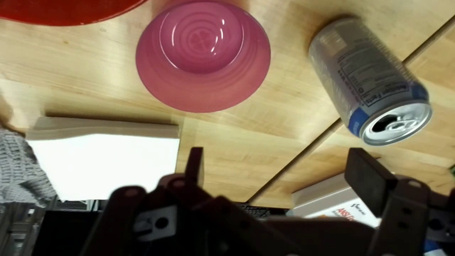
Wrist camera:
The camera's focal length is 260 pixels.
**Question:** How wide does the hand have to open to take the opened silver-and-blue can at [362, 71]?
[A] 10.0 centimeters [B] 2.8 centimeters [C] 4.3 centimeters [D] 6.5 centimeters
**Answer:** D

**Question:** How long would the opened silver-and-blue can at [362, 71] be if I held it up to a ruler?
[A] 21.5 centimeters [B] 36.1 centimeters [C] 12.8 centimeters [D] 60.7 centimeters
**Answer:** C

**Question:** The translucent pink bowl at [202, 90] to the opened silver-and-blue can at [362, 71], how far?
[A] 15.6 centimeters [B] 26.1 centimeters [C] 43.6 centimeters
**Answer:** A

